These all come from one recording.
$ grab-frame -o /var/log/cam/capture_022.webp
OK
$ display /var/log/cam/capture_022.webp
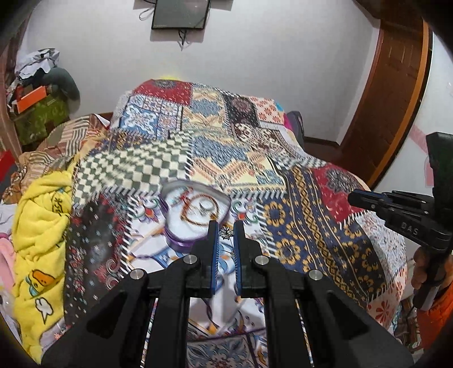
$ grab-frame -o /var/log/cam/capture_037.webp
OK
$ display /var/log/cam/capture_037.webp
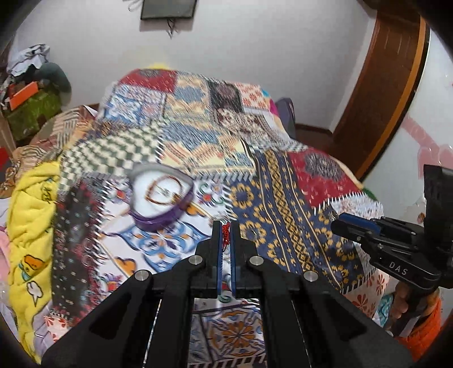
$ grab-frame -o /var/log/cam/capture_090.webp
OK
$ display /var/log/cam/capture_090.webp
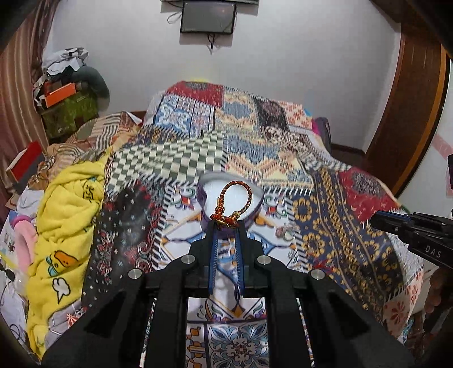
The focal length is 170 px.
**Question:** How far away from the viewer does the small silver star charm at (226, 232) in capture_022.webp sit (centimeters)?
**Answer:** 23.9 centimetres.

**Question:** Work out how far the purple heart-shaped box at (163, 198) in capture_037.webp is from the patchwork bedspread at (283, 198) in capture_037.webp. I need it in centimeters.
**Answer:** 21.1 centimetres.

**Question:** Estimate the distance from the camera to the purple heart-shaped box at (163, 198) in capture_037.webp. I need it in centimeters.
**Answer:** 22.7 centimetres.

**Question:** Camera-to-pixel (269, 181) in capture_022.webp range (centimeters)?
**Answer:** 30.8 centimetres.

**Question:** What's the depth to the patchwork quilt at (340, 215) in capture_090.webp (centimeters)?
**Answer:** 28.8 centimetres.

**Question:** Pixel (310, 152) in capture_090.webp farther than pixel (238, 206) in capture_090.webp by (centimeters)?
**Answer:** 34.9 centimetres.

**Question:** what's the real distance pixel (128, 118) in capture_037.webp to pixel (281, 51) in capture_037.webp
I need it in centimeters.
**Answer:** 145.9 centimetres.

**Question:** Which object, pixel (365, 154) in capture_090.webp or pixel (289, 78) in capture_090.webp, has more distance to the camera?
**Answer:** Pixel (365, 154) in capture_090.webp.

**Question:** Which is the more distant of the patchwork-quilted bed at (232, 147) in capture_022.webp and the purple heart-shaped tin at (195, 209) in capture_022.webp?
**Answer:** The patchwork-quilted bed.

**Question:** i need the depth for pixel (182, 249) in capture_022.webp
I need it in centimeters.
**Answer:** 19.8 centimetres.

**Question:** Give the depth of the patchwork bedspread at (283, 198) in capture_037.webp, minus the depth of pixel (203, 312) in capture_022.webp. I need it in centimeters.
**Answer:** 16.9 centimetres.

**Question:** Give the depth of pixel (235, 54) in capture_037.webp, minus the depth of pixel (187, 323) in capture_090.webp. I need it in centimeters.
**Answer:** 103.3 centimetres.

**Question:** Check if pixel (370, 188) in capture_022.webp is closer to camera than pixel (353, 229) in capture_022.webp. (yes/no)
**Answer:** No.

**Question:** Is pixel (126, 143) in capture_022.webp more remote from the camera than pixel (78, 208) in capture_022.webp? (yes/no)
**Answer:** Yes.

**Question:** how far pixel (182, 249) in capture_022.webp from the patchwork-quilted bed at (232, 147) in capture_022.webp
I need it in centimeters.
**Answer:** 23.9 centimetres.

